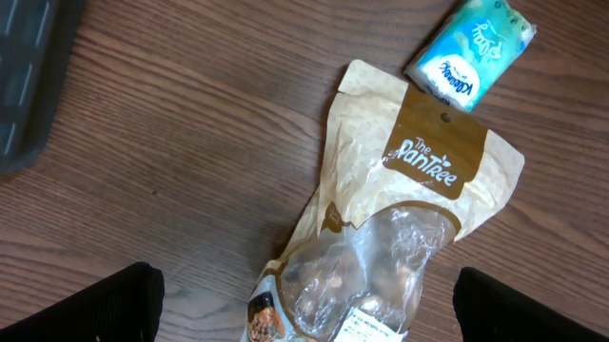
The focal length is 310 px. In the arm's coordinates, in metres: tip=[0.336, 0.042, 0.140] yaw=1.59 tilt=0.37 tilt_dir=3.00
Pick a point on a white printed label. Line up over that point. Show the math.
White printed label: at (358, 324)
Spot straight below the gripper: (292, 198)
Error right in the image ≈ 0.045 m
Error up in the image ≈ -0.083 m
Image right, in the arm's axes = (cos(yaw), sin(yaw)) = (cos(1.59), sin(1.59)) = (-0.019, 1.000)
Image up, in the arm's axes = (-sin(yaw), cos(yaw)) = (-1.000, -0.019)
Move = error right × image right + error up × image up = 0.045 × (-0.019, 1.000) + (-0.083) × (-1.000, -0.019) = (0.082, 0.047) m
Target = tip + move = (0.336, 0.042) + (0.082, 0.047) = (0.418, 0.089) m
Length of the move = √(0.082² + 0.047²) = 0.095 m
Lined up already (within 0.02 m)? 0.095 ≥ 0.02, so no
